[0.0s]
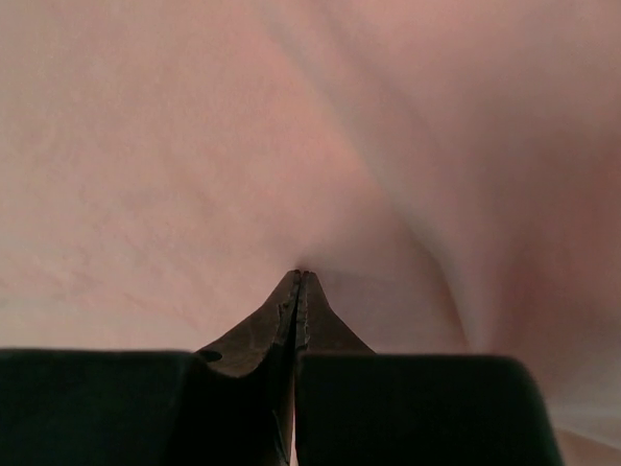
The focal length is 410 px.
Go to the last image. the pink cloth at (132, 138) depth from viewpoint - 134 mm.
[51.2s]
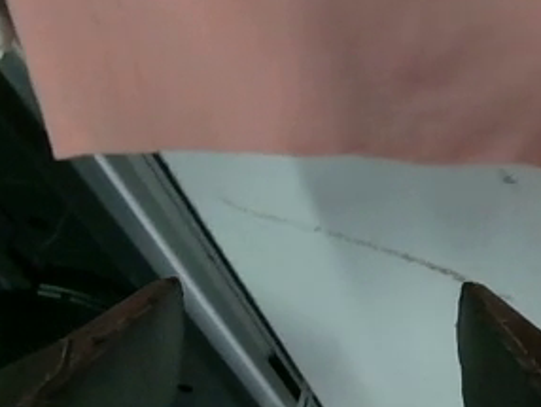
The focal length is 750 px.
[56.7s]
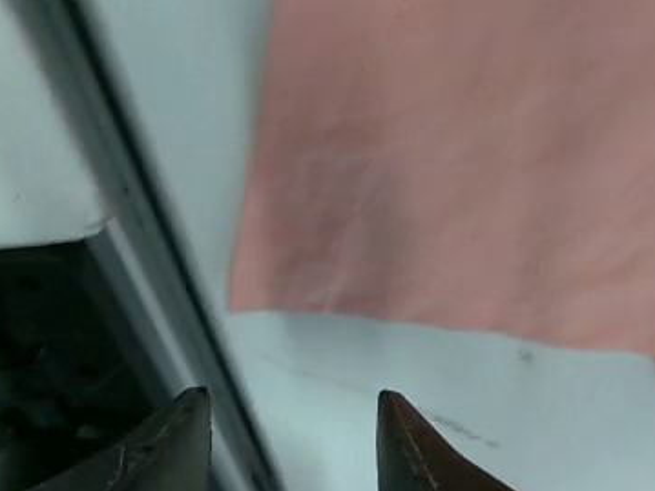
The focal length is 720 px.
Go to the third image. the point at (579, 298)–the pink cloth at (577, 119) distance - 61 mm.
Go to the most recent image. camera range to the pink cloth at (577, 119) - 155 mm.
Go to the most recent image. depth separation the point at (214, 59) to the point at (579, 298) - 48 mm.
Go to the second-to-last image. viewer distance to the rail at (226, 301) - 266 mm.
